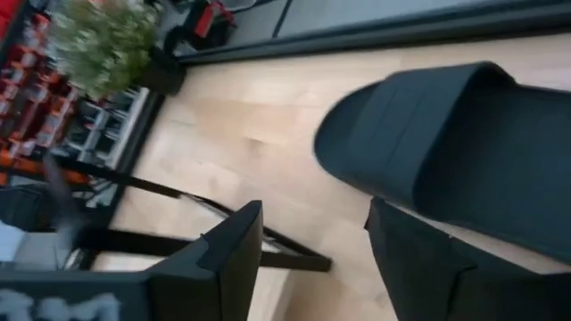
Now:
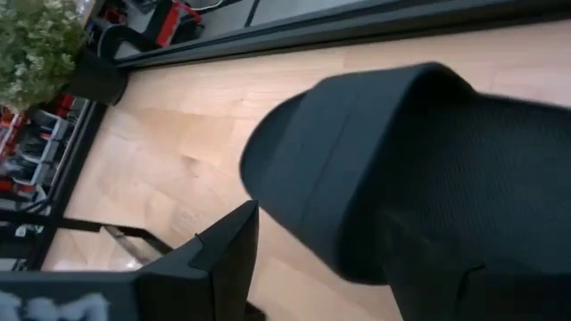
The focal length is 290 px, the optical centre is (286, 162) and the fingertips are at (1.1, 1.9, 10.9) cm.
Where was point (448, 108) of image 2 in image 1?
[496, 96]
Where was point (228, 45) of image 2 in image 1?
[290, 46]
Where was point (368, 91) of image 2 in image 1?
[436, 82]
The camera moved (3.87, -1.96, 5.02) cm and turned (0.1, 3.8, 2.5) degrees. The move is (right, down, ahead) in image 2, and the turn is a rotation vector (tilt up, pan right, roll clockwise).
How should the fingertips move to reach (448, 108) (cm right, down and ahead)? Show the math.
In image 1: (496, 96)
Lens distortion: small, but there's too little parallax to triangulate reliably
Depth ≈ 12.0 cm
Right of the camera = (x - centre x) × depth / focal length = (448 - 286) × 12.0 / 290 = 6.7 cm
Down from the camera = (y - centre y) × depth / focal length = (108 - 162) × 12.0 / 290 = -2.2 cm
From the fingertips = (right, down, depth) - fingertips = (6.7, -2.2, 12.0) - (1.1, 1.9, 10.9) = (5.6, -4.1, 1.1) cm
Is that point where the fingertips would close? no
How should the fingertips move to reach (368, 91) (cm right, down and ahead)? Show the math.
In image 1: (436, 82)
Lens distortion: small
Corrected for the turn = (436, 82) rotated by (-0.1, -3.8, -2.5) degrees = (409, 79)
Parallax in x = 409 - 368 = 41 px
Pixels from centre = 409 - 286 = 123 px
Depth = (focal length × move right - pixels from centre × move ahead) / parallax = (290 × 3.87 - 123 × 5.02) / 41 = (1122.3 - 617.46) / 41 = 504.84 / 41 = 12.3 cm
Right of the camera = (x - centre x) × depth / focal length = (368 - 286) × 12.3 / 290 = 3.5 cm
Down from the camera = (y - centre y) × depth / focal length = (91 - 162) × 12.3 / 290 = -3.0 cm
From the fingertips = (right, down, depth) - fingertips = (3.5, -3.0, 12.3) - (1.1, 1.9, 10.9) = (2.4, -4.9, 1.4) cm
Is that point where the fingertips would close? no
